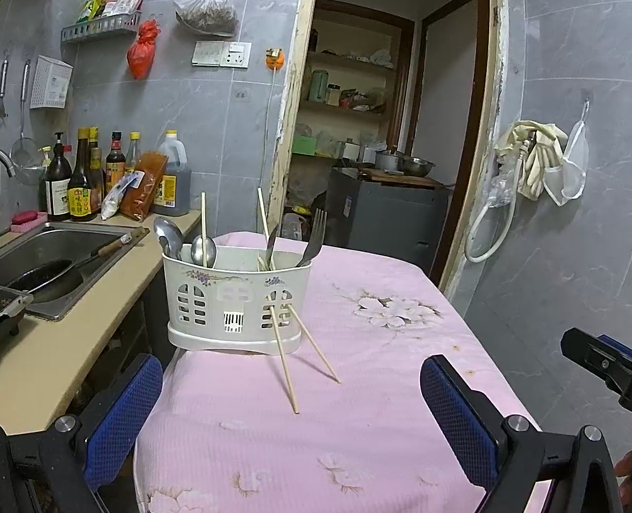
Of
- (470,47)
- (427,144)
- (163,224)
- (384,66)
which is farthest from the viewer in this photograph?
(384,66)

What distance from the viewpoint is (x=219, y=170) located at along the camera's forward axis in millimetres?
899

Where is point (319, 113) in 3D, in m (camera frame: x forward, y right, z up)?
(2.111, 0.040, 1.046)

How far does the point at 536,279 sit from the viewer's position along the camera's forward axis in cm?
82.8

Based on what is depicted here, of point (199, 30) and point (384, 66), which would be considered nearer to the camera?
point (199, 30)

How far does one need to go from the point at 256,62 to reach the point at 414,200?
3.099 ft

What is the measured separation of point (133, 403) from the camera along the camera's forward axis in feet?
0.256

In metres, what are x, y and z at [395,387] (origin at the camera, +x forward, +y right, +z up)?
(0.372, 0.105, -0.169)

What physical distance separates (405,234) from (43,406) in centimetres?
147.8

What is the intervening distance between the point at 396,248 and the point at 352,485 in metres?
1.351

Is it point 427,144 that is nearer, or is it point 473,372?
point 473,372

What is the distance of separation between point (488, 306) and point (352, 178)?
2.693 ft

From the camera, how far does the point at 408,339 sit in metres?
0.482

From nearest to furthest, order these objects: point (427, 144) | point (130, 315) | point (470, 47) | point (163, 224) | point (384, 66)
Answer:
1. point (163, 224)
2. point (130, 315)
3. point (470, 47)
4. point (427, 144)
5. point (384, 66)

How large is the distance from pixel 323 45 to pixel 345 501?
2.440 m

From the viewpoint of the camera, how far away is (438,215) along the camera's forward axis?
4.822 ft

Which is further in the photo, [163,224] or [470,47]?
[470,47]

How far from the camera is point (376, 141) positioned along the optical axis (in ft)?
6.953

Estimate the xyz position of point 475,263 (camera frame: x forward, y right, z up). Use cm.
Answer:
(111.6, 63.0, -2.1)

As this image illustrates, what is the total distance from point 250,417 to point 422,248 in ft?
4.547

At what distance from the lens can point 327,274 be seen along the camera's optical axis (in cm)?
66.4

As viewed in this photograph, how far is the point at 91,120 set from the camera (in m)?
0.759

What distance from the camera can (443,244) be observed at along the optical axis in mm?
1216
